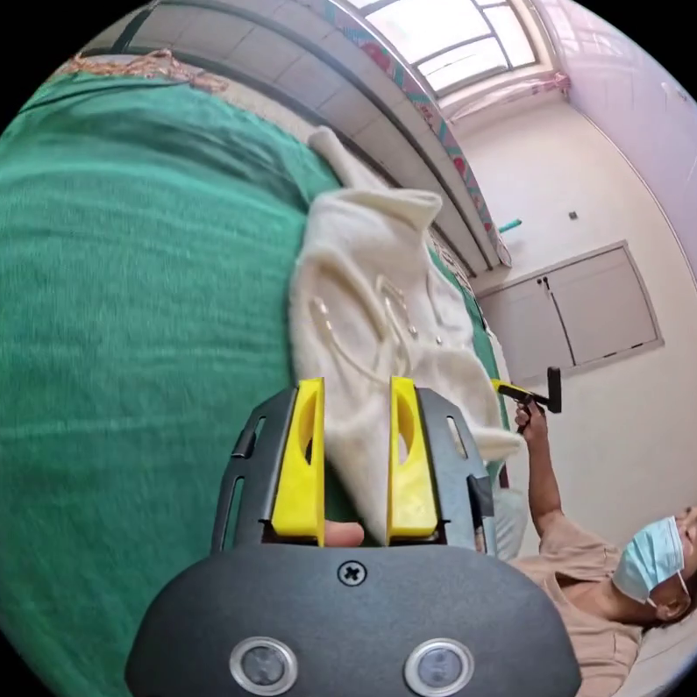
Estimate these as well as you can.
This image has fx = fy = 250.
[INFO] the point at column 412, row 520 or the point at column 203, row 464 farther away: the point at column 203, row 464
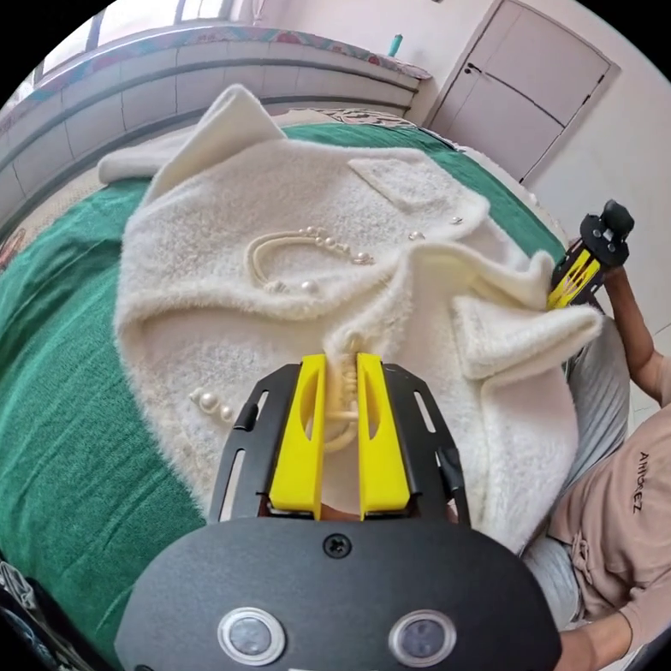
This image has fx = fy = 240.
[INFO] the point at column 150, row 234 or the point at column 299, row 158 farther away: the point at column 299, row 158
